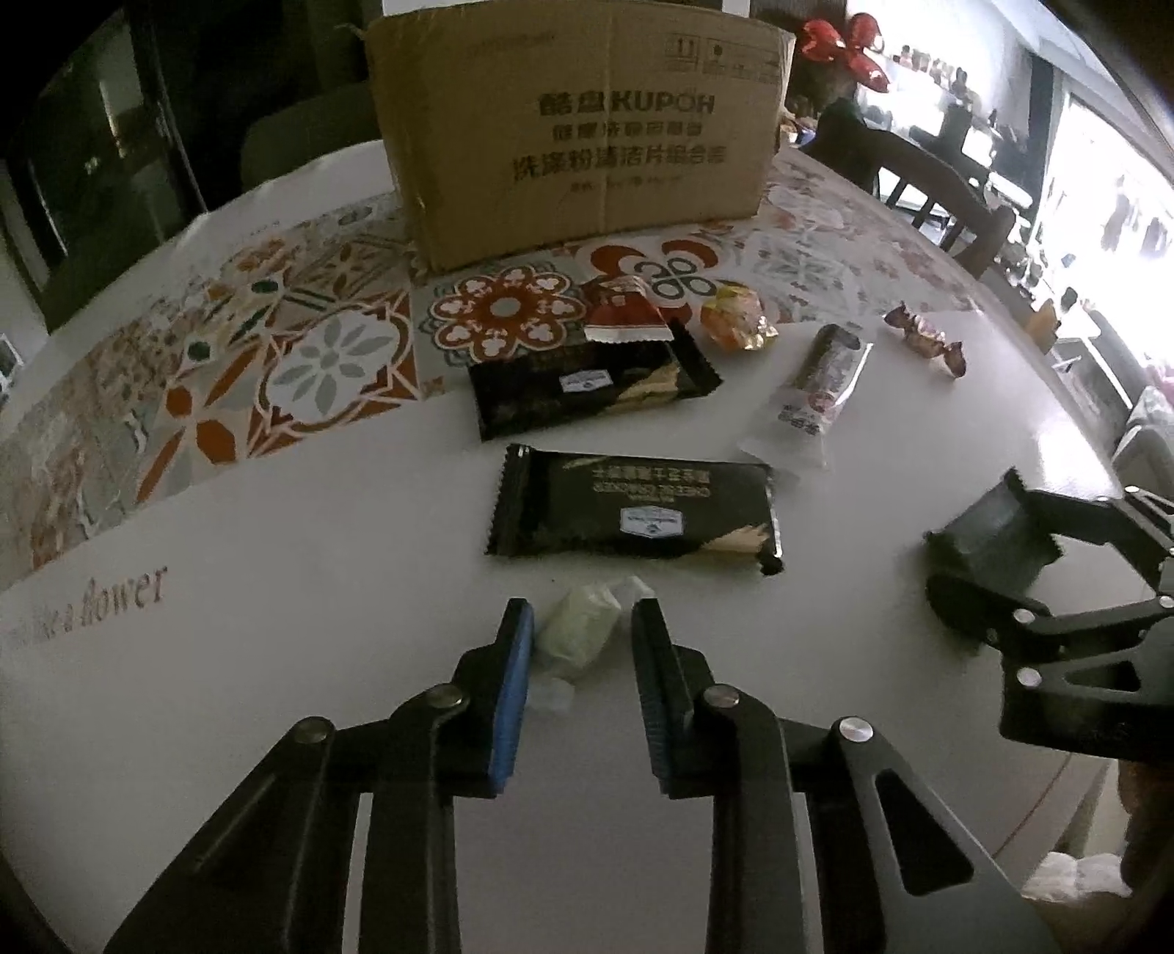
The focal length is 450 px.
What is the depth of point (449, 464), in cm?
15.4
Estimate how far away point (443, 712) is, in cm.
7.2
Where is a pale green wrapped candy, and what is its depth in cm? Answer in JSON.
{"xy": [580, 632], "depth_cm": 11.7}
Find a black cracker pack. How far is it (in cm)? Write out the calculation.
Pixel: (635, 514)
Endpoints: (497, 498), (775, 519)
Span in the image = sqrt((775 - 497)^2 + (519 - 498)^2) = 279 px
Real span ≈ 8.9 cm
Depth = focal length * real span / span in the image = 450 * 8.9 / 279 = 14.4 cm
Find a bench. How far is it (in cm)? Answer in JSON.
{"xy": [294, 588], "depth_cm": 13.0}
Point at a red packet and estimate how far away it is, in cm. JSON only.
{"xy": [624, 312], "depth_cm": 16.2}
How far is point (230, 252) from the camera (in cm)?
28.4
